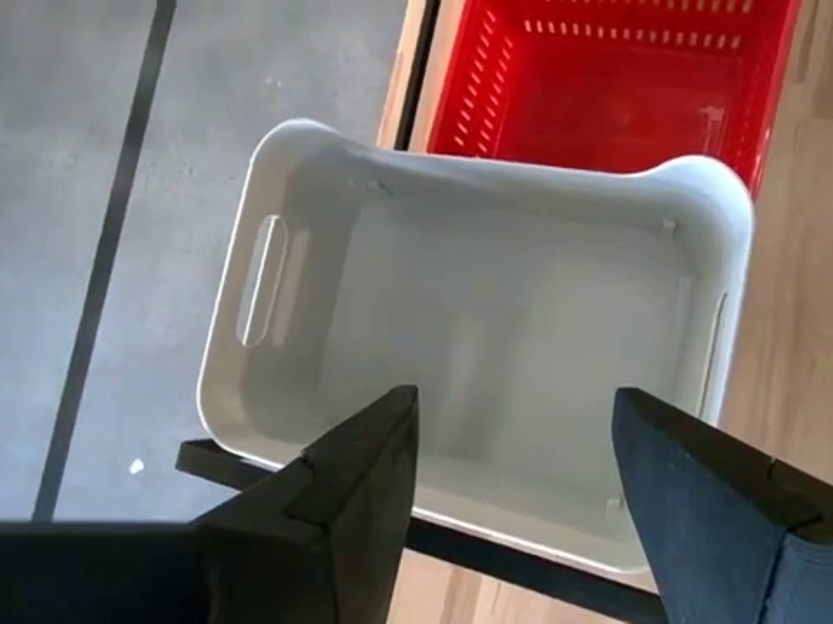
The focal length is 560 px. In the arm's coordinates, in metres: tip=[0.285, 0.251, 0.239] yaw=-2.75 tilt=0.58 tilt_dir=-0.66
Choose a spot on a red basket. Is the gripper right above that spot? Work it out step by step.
Red basket: pixel (604, 85)
Where the gripper would land: (621, 405)
Error right in the image ≈ 0.000 m
Error up in the image ≈ 0.194 m
Image right, in the arm's axes = (cos(yaw), sin(yaw)) = (cos(-2.75), sin(-2.75)) = (-0.924, -0.382)
Image up, in the arm's axes = (-sin(yaw), cos(yaw)) = (0.382, -0.924)
Move = error right × image right + error up × image up = 0.000 × (-0.924, -0.382) + 0.194 × (0.382, -0.924) = (0.074, -0.179) m
Goal = tip + move = (0.285, 0.251) + (0.074, -0.179) = (0.359, 0.072) m
Distance to move = √(0.074² + (-0.179)²) = 0.194 m
Lined up (within 0.02 m)? 0.194 ≥ 0.02, so no
